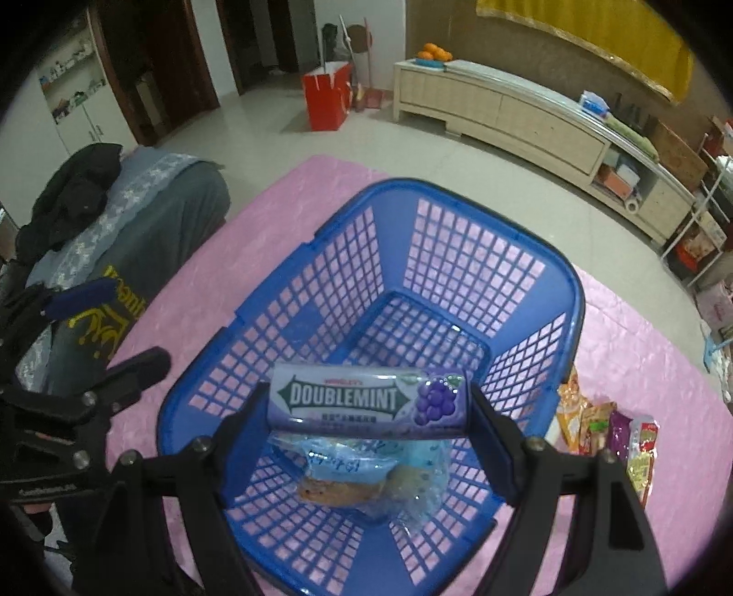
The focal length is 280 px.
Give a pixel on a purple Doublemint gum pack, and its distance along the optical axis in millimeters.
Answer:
(366, 401), 97 millimeters

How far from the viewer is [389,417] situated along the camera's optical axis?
0.10 meters

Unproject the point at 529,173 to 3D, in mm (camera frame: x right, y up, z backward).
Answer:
(793, 674, -1093)

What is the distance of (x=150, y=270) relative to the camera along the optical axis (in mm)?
476

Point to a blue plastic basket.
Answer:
(578, 298)

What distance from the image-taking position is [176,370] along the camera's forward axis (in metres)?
0.26

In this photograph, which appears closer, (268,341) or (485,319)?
(268,341)

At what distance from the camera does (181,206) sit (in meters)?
0.48

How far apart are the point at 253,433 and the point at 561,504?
29.4 cm

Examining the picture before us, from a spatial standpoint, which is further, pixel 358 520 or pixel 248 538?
pixel 358 520

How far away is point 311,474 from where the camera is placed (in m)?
0.16

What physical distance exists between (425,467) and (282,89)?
111.15 inches

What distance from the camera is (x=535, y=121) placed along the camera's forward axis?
0.91 metres

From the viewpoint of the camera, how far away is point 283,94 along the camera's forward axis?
5.804ft

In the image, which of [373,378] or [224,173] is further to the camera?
[224,173]

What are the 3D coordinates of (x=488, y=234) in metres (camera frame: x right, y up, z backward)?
(0.090, 0.057, -0.193)

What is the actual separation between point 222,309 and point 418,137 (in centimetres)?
137.1

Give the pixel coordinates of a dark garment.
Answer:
(77, 196)

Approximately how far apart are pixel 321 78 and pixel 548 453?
1.54 metres

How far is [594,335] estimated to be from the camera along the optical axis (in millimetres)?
262
